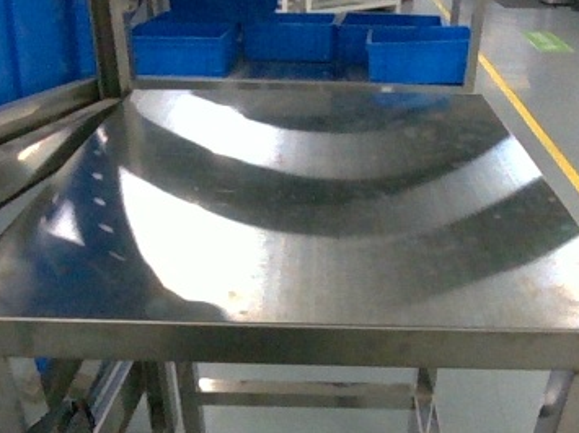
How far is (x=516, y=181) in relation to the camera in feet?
2.38

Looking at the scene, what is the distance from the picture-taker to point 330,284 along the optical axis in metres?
0.53

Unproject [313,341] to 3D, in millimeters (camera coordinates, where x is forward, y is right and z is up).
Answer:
(481, 18, -93)

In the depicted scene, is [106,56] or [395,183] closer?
[395,183]

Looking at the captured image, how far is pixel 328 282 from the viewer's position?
53.3 centimetres

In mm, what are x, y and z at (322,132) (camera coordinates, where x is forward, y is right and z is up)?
(881, 43, 110)

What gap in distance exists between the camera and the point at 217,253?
58.2cm

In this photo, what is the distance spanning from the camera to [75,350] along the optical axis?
19.29 inches

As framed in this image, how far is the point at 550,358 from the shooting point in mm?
476

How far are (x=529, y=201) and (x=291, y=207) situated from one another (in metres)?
0.24

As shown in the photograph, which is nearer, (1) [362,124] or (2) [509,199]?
(2) [509,199]

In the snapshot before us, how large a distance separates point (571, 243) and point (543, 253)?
1.39 inches

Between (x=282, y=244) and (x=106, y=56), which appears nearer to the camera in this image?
(x=282, y=244)

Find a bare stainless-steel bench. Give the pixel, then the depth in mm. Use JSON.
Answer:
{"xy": [297, 218], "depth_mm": 643}

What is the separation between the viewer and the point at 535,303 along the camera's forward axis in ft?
1.64

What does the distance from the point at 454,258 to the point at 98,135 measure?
0.51 metres

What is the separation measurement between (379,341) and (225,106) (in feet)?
1.94

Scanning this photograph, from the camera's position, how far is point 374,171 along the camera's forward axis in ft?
2.48
